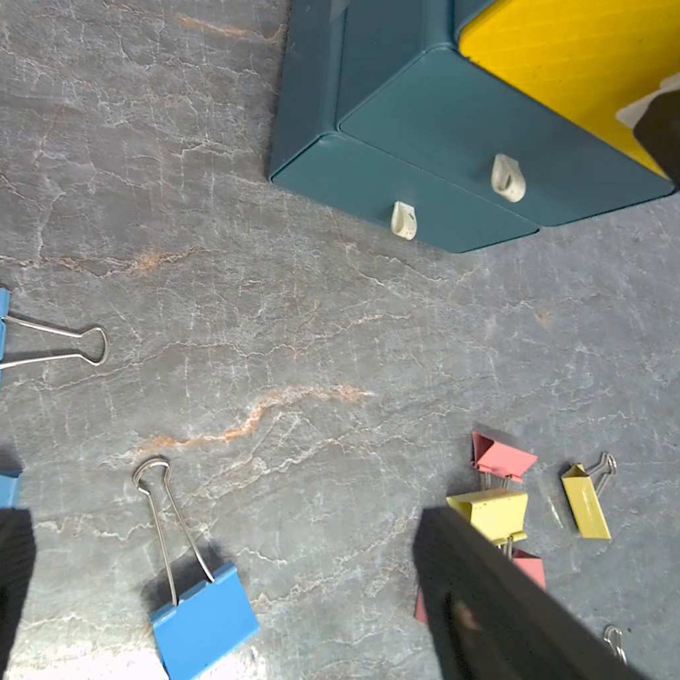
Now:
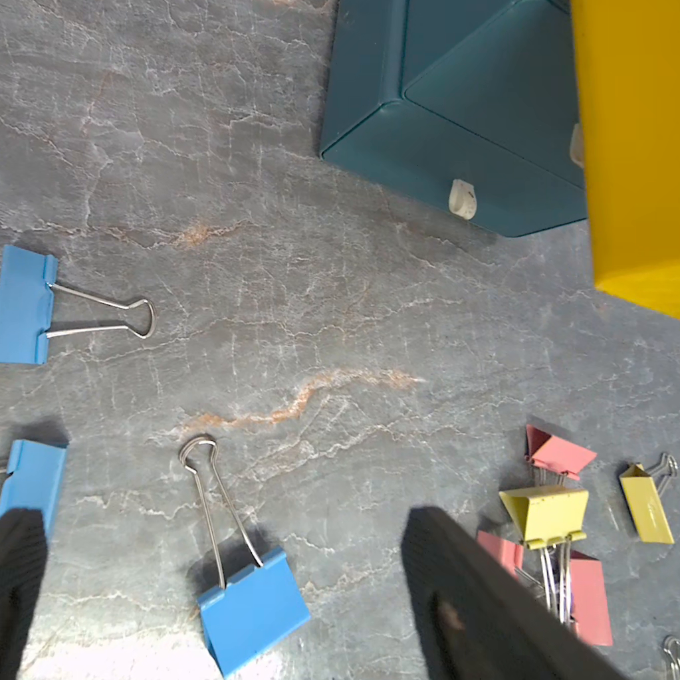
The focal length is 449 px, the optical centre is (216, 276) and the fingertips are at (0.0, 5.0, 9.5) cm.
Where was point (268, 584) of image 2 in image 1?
[219, 598]
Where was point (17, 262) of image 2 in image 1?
out of view
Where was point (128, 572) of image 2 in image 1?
[82, 594]
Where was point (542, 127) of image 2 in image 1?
[467, 157]
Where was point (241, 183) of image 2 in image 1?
[193, 210]
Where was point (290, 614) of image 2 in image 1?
[240, 626]
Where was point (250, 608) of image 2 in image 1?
[202, 622]
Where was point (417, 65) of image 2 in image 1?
[350, 101]
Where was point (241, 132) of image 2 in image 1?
[193, 161]
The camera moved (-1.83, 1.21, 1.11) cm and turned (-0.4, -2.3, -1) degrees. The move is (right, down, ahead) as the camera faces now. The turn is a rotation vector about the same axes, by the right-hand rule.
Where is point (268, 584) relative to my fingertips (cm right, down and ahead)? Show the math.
Match in image 1: (219, 598)
Lens distortion: small
Corrected for the turn = (219, 598) rotated by (0.4, 2.3, 1) degrees = (231, 594)
Shift in x = 231 - 268 = -37 px
Pixels from centre = 231 - 216 = 15 px
Depth = (focal length * move right - pixels from centre * move ahead) / shift = (449 * (-1.83) - 15 * 1.11) / (-37) = (-821.67 - 16.65) / (-37) = -838.32 / (-37) = 22.7 cm
Right of the camera ≈ 2.7 cm
Down from the camera ≈ 14.6 cm
Offset = (right, down, depth) - fingertips = (2.7, 14.6, 22.7) - (0.0, 5.0, 9.5) = (2.7, 9.6, 13.2) cm
Between the fingers? no
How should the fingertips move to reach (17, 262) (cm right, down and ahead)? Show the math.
Match in image 1: out of view, so can't triangulate
Estimated depth ≈ 21.3 cm
Right of the camera = (x - centre x) * depth / focal length = (17 - 216) * 21.3 / 449 = -9.4 cm
Down from the camera = (y - centre y) * depth / focal length = (262 - 276) * 21.3 / 449 = -0.7 cm
Offset = (right, down, depth) - fingertips = (-9.4, -0.7, 21.3) - (0.0, 5.0, 9.5) = (-9.4, -5.7, 11.8) cm
Between the fingers? no
